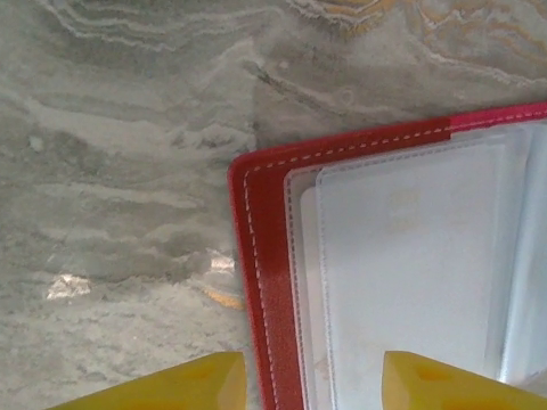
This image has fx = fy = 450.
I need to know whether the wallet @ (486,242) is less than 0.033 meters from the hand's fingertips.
No
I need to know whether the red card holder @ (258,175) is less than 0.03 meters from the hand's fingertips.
No
